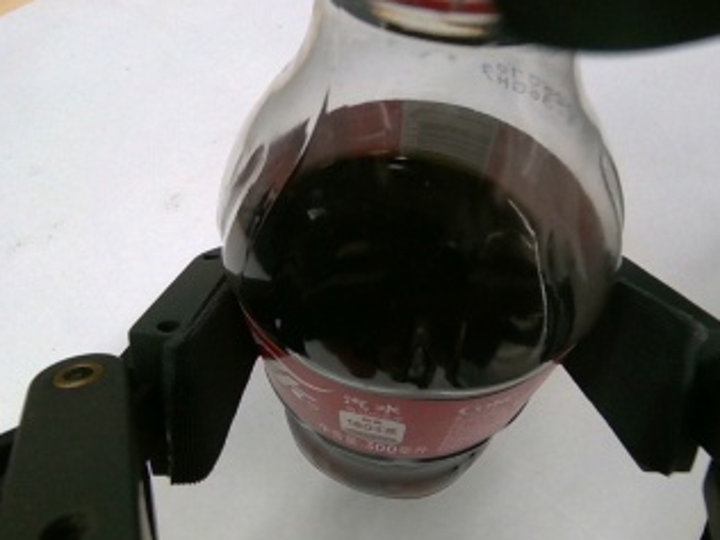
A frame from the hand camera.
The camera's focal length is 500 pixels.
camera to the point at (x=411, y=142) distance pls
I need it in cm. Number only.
7.0
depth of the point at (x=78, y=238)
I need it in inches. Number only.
9.9
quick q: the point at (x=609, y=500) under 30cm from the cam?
Yes.
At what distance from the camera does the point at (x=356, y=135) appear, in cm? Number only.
7.2
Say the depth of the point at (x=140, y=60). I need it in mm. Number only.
327
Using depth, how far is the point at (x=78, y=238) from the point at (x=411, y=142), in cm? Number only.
23.6
